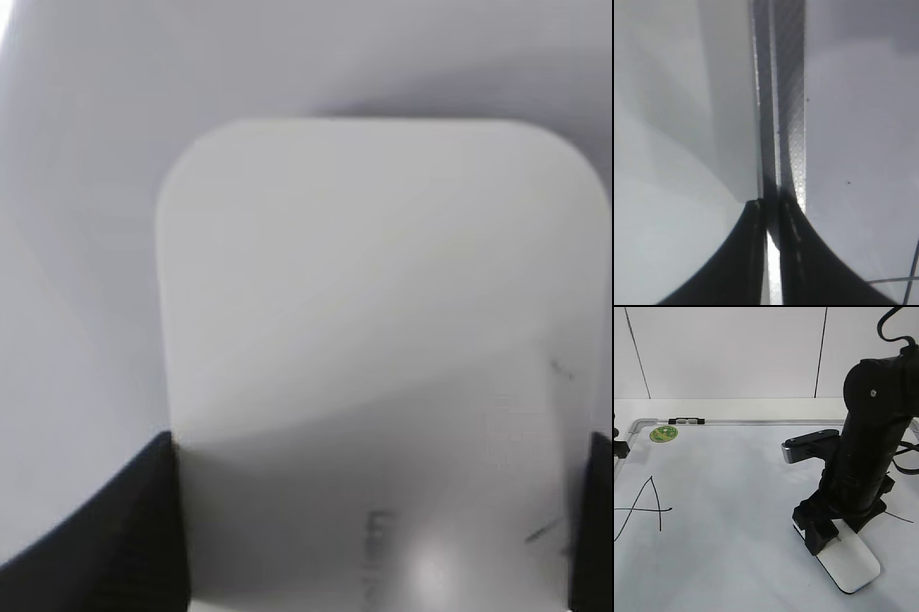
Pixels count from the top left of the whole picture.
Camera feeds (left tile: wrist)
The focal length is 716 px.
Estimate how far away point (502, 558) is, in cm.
10.8
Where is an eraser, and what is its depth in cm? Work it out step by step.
Location: (382, 368)
Endpoints: (170, 411), (588, 411)
Size in the image = 588 - 170 = 418 px
Real size ≈ 5.9 cm
Distance = focal length * real size / size in the image = 716 * 5.9 / 418 = 10.1 cm
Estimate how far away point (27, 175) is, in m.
0.141
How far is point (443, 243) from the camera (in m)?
0.096
